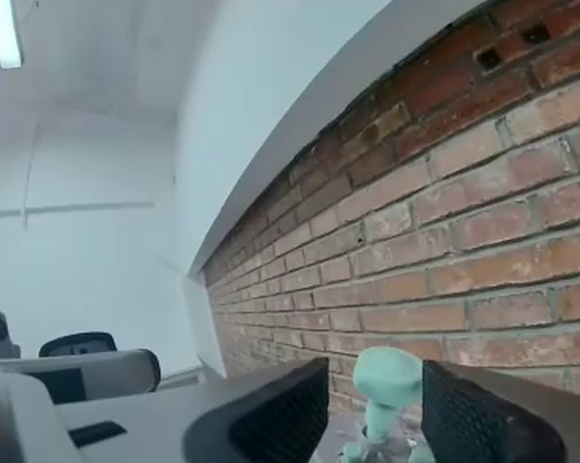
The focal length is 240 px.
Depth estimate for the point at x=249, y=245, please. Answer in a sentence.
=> Relative to the camera, the point at x=249, y=245 sits at a depth of 103.8 cm.
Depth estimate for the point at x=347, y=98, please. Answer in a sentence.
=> Relative to the camera, the point at x=347, y=98 sits at a depth of 40.3 cm.
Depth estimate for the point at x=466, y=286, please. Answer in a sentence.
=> Relative to the camera, the point at x=466, y=286 sits at a depth of 27.3 cm.
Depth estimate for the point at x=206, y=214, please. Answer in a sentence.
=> Relative to the camera, the point at x=206, y=214 sits at a depth of 105.7 cm.
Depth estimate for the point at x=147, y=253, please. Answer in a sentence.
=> Relative to the camera, the point at x=147, y=253 sits at a depth of 211.9 cm.
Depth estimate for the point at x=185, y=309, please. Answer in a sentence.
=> Relative to the camera, the point at x=185, y=309 sits at a depth of 207.3 cm.
